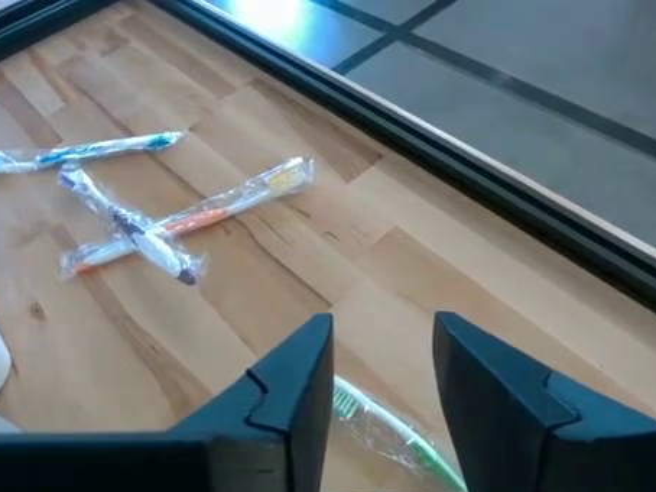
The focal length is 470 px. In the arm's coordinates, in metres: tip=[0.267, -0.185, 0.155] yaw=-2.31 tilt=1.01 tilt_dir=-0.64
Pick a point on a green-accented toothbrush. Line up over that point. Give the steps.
Green-accented toothbrush: at (398, 436)
Going straight down, the gripper lands at: (422, 480)
Gap right in the image ≈ -0.010 m
Gap up in the image ≈ 0.022 m
Image right, in the arm's axes = (cos(yaw), sin(yaw)) = (cos(-2.31), sin(-2.31)) = (-0.674, -0.739)
Image up, in the arm's axes = (-sin(yaw), cos(yaw)) = (0.739, -0.674)
Move = gap right × image right + gap up × image up = -0.010 × (-0.674, -0.739) + 0.022 × (0.739, -0.674) = (0.023, -0.007) m
Goal = tip + move = (0.267, -0.185) + (0.023, -0.007) = (0.290, -0.192) m
Length of the move = √(0.023² + (-0.007)²) = 0.024 m
Already lined up (within 0.02 m)? 0.024 ≥ 0.02, so no
